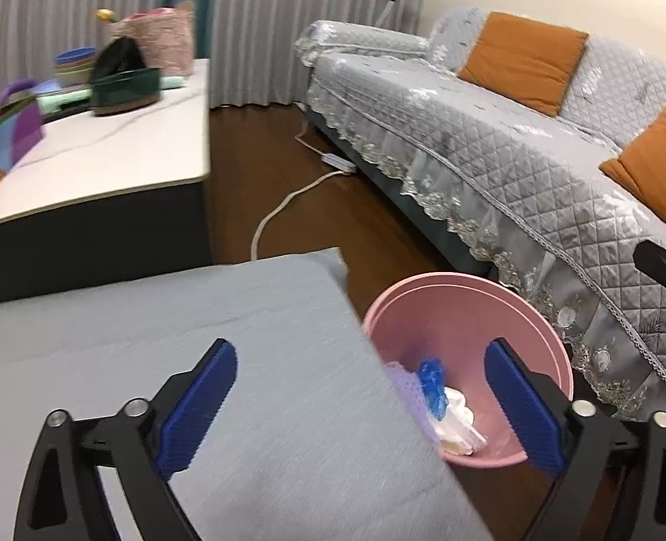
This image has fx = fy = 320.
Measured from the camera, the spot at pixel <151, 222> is 0.255 metres away.
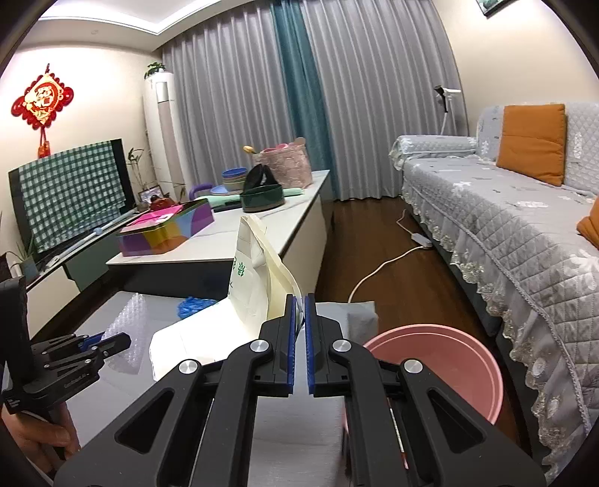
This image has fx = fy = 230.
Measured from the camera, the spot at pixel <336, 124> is 1.895 metres away.
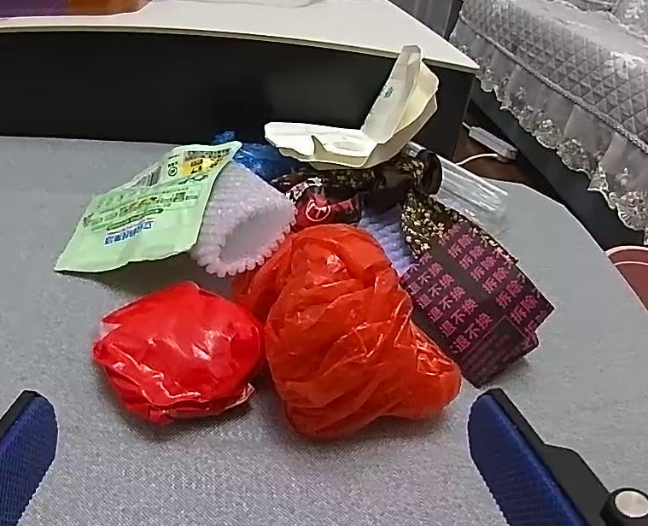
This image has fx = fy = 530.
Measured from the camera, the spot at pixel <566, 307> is 0.330 metres away.
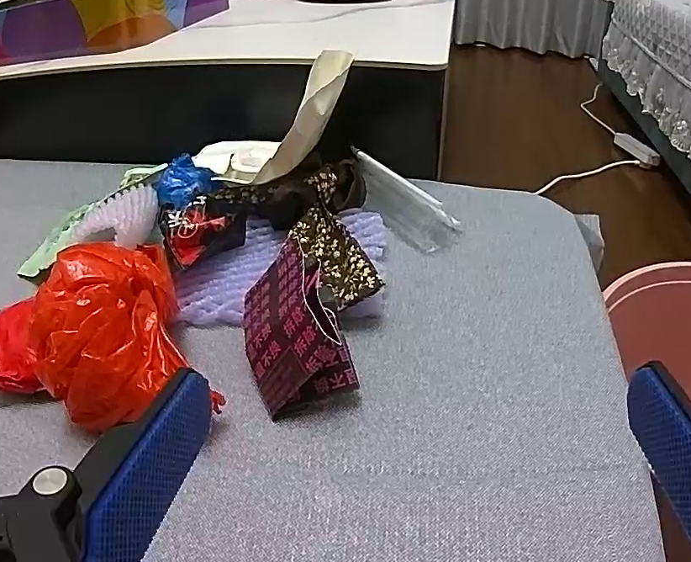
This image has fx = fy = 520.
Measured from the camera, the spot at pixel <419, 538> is 0.188 metres away.
